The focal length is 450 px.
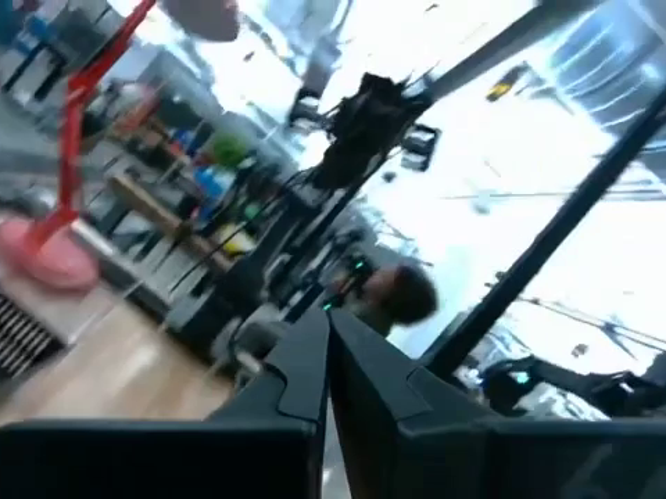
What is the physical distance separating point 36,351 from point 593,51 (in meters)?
3.25

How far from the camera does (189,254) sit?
184.6cm

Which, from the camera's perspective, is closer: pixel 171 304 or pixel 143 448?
pixel 143 448

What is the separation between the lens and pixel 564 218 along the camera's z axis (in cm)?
82.1

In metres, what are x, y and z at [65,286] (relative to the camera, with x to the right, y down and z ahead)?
(-0.372, 0.051, 0.592)

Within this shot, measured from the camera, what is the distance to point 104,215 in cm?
192.2

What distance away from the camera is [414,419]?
0.195 ft

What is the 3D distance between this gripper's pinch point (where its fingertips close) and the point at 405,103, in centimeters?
49.1

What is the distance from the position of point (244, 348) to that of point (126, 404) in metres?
0.32

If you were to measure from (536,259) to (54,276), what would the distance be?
77.3 centimetres

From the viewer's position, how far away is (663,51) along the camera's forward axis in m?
2.67

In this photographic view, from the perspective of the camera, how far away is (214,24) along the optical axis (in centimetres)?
65.2

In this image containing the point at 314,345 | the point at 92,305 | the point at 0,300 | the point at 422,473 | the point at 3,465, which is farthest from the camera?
the point at 92,305

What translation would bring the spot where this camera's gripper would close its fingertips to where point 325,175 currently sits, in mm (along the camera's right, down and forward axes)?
(-11, -114, 462)

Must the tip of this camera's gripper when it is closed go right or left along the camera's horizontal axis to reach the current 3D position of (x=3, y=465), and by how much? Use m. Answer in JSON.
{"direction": "left", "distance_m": 0.025}

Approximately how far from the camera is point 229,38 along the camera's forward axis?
2.218 feet

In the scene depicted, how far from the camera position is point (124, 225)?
78.32 inches

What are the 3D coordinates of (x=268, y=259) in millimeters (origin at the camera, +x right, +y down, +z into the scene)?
(-114, 18, 780)

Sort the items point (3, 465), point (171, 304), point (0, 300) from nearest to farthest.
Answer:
point (3, 465)
point (0, 300)
point (171, 304)

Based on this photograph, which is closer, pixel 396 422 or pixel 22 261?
pixel 396 422

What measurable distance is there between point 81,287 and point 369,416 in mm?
657

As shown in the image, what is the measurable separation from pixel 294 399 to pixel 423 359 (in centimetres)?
80.2

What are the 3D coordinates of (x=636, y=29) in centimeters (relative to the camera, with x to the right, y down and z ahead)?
(168.8, -123.1, 266.4)

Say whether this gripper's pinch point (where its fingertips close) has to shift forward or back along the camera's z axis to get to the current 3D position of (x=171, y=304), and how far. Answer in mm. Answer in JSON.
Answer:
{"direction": "forward", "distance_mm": 711}

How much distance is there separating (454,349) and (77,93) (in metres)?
0.75

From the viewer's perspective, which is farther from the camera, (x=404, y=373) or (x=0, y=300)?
(x=0, y=300)

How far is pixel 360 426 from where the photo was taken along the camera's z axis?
7.8 centimetres
